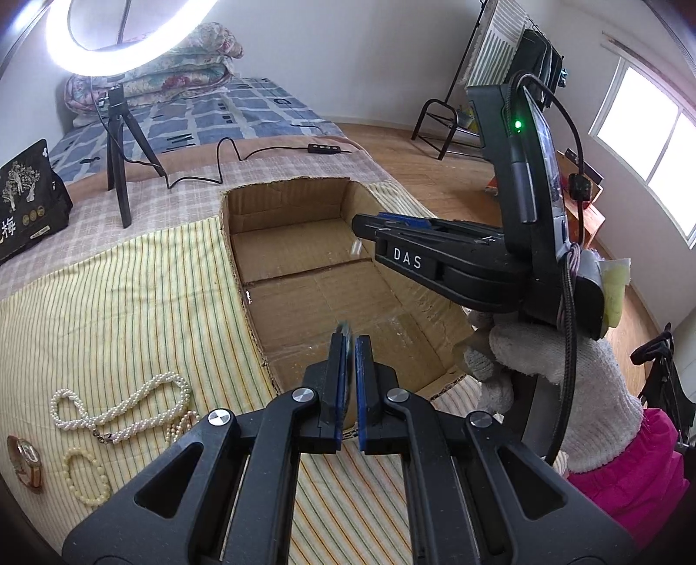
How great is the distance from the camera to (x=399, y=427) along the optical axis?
6.6cm

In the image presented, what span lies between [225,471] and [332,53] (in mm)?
1812

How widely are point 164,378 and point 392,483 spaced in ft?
0.68

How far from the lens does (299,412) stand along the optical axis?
0.07 metres

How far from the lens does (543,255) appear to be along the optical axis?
83 millimetres

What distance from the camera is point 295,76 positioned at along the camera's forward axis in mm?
1256

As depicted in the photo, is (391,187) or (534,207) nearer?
(534,207)

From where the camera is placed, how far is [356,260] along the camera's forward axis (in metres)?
0.31

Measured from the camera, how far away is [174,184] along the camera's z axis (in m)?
0.34

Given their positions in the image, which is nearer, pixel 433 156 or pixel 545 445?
pixel 545 445

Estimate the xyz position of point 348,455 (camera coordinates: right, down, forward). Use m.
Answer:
(0.000, 0.144, 0.178)

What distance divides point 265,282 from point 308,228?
0.319 feet

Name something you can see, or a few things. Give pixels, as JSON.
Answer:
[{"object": "thin dark bangle", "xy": [343, 326]}, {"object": "watch", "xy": [28, 460]}, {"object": "pearl necklace", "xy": [126, 412]}, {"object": "bead bracelet", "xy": [85, 478]}, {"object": "box", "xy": [230, 243]}]

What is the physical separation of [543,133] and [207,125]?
0.74 m

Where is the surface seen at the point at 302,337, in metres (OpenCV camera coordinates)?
(-0.042, 0.057, 0.233)

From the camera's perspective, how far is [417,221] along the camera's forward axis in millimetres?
188

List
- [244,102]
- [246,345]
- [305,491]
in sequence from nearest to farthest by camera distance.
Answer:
[305,491], [246,345], [244,102]

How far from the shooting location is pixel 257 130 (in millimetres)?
566
